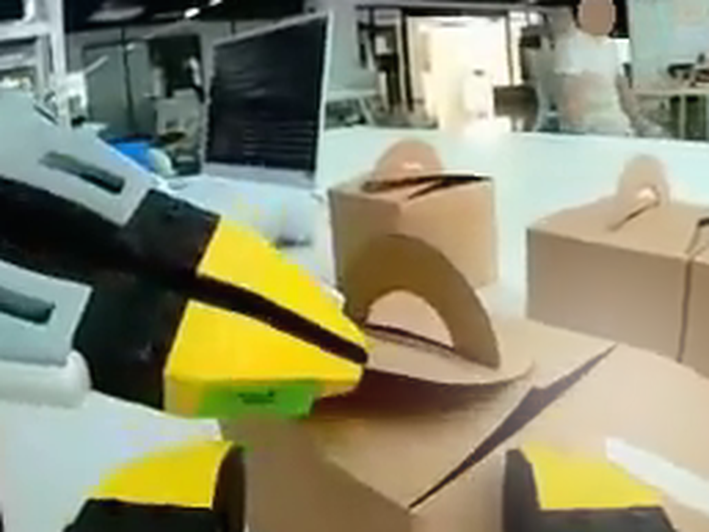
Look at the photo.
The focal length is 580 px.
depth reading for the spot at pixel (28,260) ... 13cm
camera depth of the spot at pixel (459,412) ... 14cm
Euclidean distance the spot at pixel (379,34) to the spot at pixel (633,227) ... 525cm
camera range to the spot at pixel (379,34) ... 507cm
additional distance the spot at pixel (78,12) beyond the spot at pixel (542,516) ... 506cm
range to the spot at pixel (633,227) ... 27cm
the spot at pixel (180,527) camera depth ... 8cm
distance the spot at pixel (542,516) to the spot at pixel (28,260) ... 13cm
